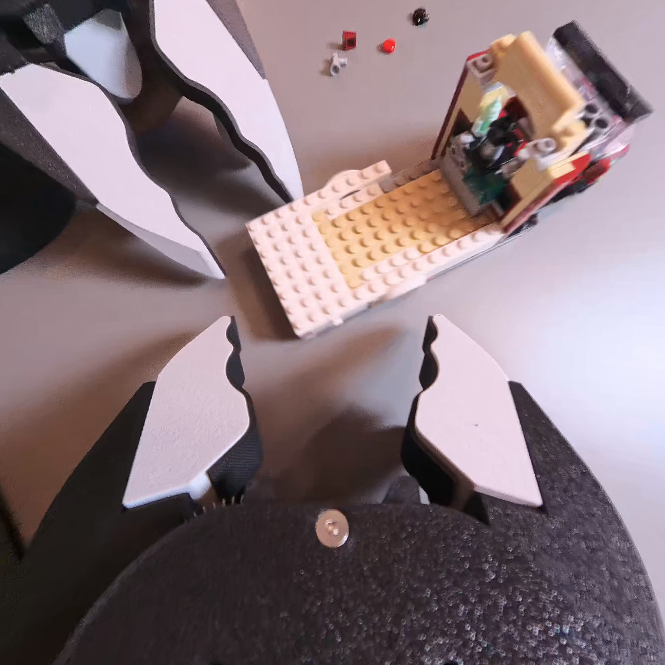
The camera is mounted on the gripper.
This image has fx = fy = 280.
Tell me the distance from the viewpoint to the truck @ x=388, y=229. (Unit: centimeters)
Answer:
Around 14.0 cm.
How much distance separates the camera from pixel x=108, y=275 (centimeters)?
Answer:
Roughly 16.7 cm from the viewpoint.
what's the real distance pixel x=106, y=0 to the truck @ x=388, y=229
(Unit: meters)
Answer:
0.135 m
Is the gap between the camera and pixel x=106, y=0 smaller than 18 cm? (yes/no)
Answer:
yes
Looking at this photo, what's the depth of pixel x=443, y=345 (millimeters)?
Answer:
About 103 mm.
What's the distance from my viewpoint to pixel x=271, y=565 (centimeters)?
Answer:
That's 4.5 cm.
